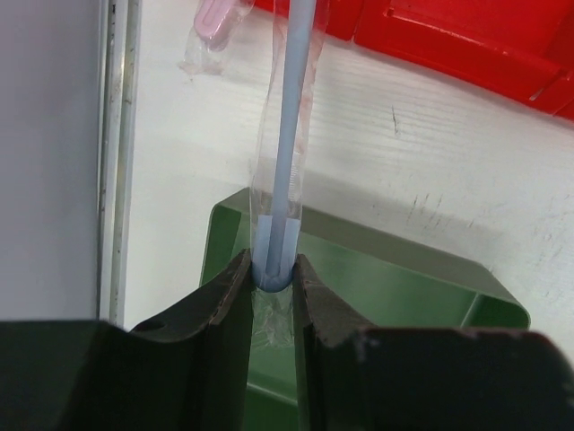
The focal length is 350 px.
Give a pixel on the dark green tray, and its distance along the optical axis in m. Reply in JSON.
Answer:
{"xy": [377, 278], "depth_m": 0.270}

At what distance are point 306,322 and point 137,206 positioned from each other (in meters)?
0.26

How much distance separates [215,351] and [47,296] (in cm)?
32.2

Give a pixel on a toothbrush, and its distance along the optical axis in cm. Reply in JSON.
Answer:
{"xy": [291, 135], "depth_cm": 13.6}

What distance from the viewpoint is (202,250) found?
0.972ft

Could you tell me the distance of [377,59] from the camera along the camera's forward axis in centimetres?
23.1

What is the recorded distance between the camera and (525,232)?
0.797 ft

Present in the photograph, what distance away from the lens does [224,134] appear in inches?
10.41

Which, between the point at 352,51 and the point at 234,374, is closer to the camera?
the point at 234,374

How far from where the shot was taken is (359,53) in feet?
0.76

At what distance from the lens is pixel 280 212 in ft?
0.43

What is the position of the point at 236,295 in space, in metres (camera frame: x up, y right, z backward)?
(-0.020, -0.013, -0.094)

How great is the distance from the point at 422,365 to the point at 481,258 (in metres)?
0.26

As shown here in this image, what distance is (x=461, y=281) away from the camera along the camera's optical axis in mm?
209

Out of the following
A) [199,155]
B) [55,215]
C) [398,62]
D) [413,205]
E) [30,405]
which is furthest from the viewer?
[55,215]

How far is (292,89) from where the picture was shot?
13.6 cm

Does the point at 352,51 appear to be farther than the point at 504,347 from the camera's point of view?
Yes

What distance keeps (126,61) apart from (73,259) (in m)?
0.19

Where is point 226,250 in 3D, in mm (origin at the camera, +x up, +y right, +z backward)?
(-23, -45, -269)
